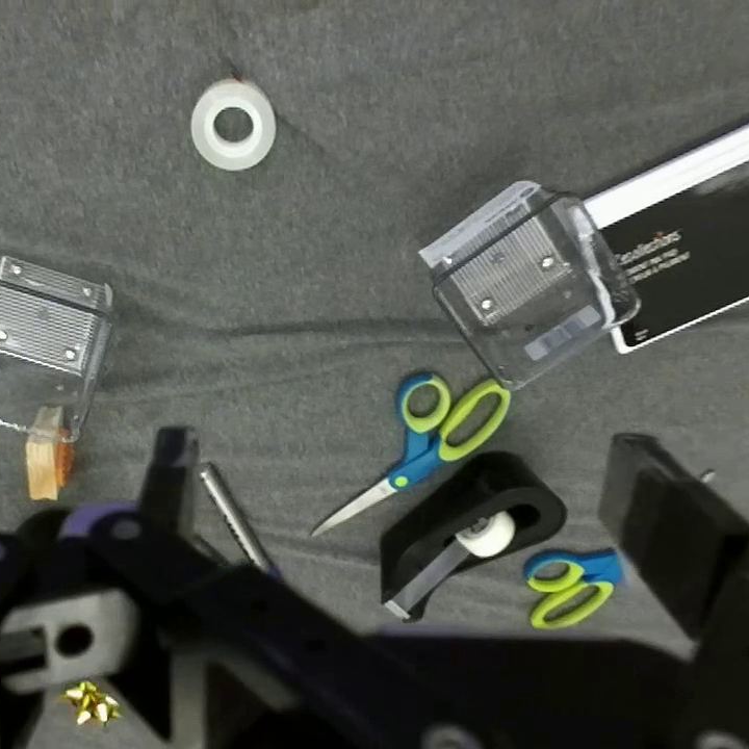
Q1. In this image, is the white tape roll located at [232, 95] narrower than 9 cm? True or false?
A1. True.

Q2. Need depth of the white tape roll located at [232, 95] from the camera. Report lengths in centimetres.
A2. Somewhere near 48.1 cm.

